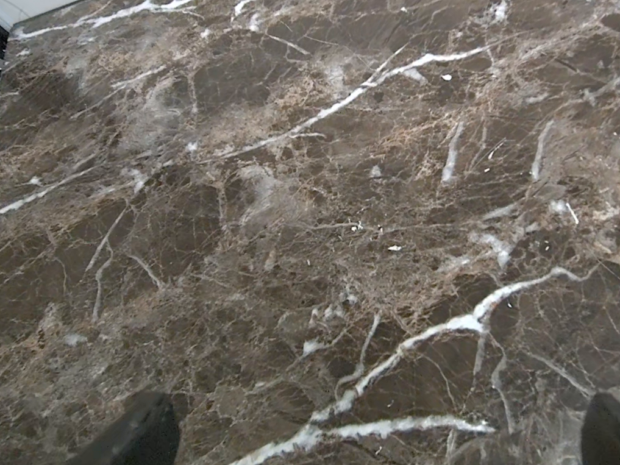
Prompt: Along the viewing direction, how far away is the spot at pixel (589, 92) in inches?
Response: 9.0 in

Prompt: Could you estimate how far the spot at pixel (536, 309) is from the camera in inches?
Response: 8.0 in

Prompt: Depth estimate for the spot at pixel (584, 118), please. Give it in inches.
Response: 8.9 in

Prompt: Measure how far the spot at pixel (589, 92) and the spot at pixel (153, 66) are from each other. Give it in inches.
Response: 13.0 in

Prompt: Order the spot at pixel (153, 66) and the spot at pixel (368, 432) by distance to the camera: which is closest?
Response: the spot at pixel (368, 432)

Prompt: Depth of the spot at pixel (50, 195) from the viewer in inches?
Response: 13.1 in

